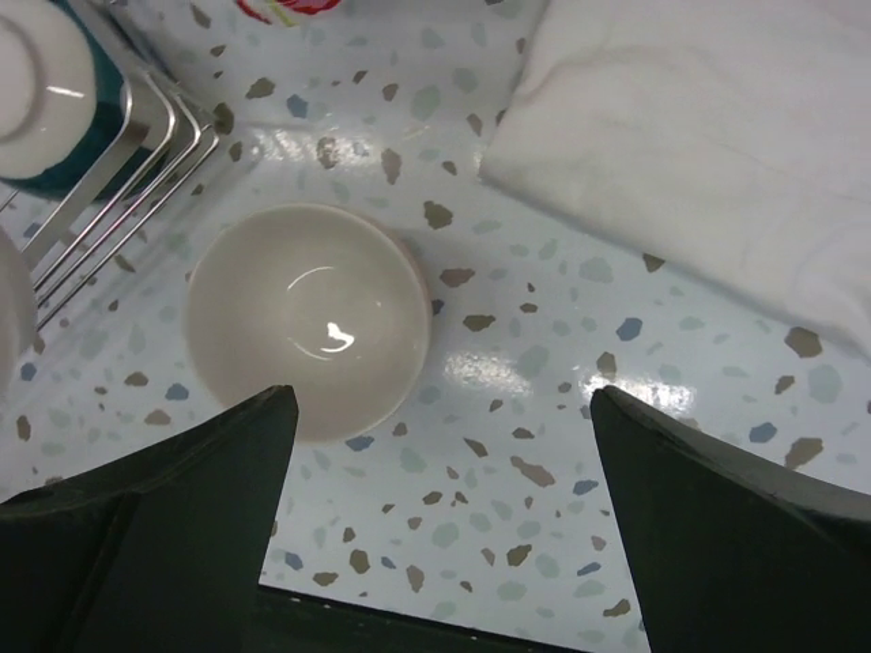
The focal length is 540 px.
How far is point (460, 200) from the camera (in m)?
0.318
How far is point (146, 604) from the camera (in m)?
0.077
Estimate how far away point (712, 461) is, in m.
0.090
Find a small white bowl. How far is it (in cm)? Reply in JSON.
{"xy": [306, 299], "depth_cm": 30.6}
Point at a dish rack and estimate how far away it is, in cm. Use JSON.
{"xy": [168, 123], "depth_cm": 25.3}
